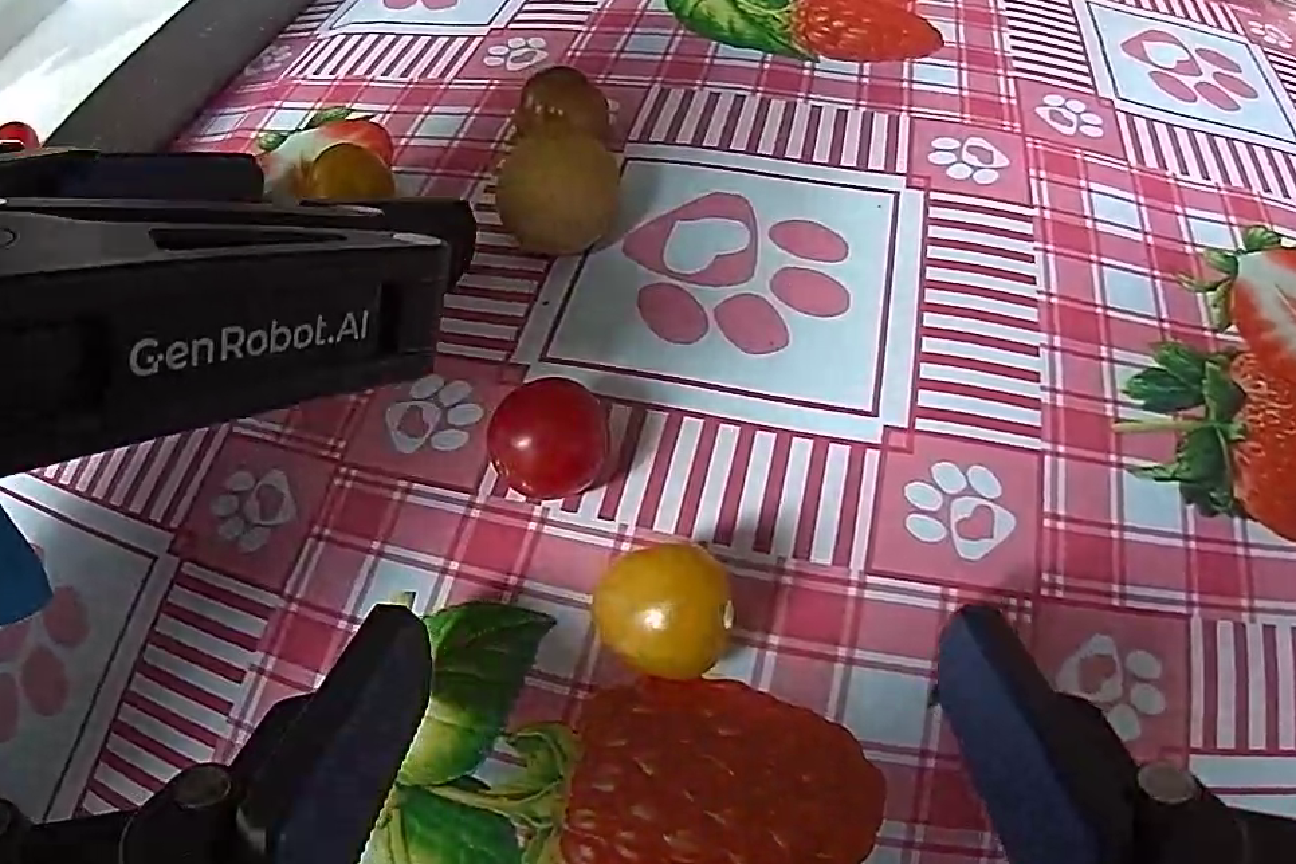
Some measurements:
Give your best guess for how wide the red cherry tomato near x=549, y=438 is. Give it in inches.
0.8 inches
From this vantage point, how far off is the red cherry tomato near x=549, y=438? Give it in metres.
0.129 metres
